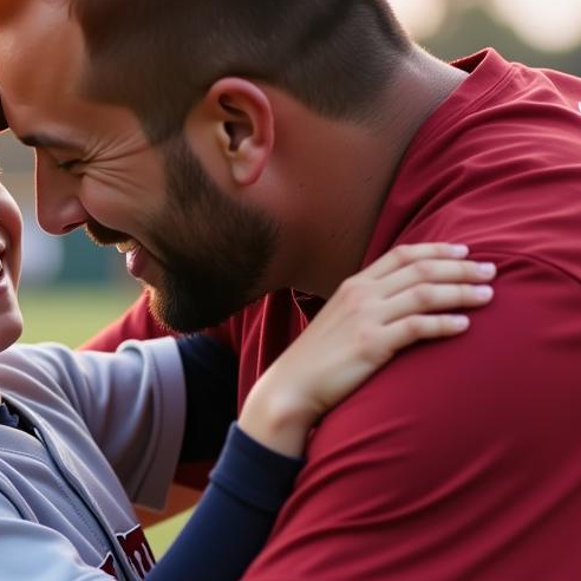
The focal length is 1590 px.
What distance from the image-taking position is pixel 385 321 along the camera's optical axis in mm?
1839

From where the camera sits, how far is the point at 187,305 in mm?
2257

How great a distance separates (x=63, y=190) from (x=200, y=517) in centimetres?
58

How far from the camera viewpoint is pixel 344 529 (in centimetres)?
173

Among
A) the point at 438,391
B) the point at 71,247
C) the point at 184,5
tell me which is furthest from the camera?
the point at 71,247

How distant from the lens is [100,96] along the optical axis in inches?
84.3

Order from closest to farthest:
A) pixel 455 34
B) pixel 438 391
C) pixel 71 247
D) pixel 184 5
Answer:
pixel 438 391, pixel 184 5, pixel 71 247, pixel 455 34

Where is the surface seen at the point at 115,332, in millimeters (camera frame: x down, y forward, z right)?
(85, 3223, -357)

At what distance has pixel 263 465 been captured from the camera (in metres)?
1.89

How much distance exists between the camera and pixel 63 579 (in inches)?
80.3

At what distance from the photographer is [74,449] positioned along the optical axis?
2.62 metres

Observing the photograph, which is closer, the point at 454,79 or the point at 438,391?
the point at 438,391

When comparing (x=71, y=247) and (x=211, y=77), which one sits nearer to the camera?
(x=211, y=77)

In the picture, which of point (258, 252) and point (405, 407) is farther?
point (258, 252)

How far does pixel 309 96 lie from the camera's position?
7.10ft

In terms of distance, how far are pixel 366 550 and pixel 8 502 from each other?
700 mm

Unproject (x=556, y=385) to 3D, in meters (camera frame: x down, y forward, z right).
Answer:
(0.10, 1.75, 0.29)

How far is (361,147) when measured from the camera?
2196 millimetres

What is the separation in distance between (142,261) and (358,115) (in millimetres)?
380

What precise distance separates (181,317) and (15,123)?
0.36 metres

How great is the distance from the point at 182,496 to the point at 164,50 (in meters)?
1.27

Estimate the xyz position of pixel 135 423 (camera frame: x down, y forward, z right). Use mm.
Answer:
(242, 2875, -282)

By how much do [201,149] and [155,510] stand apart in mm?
1061
